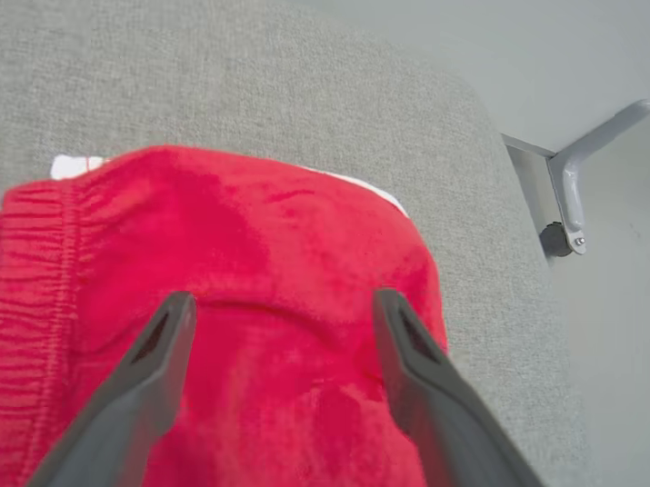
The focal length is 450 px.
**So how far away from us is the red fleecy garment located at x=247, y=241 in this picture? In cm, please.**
Depth: 13.9 centimeters.

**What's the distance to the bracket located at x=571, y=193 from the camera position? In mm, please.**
About 903 millimeters.

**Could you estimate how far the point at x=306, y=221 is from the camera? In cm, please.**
I'd estimate 15.4 centimeters.

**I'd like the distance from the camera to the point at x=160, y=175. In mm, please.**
I'd estimate 131 millimeters.

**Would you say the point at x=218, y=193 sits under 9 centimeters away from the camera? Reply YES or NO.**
NO

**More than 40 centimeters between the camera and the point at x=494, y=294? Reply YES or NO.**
NO

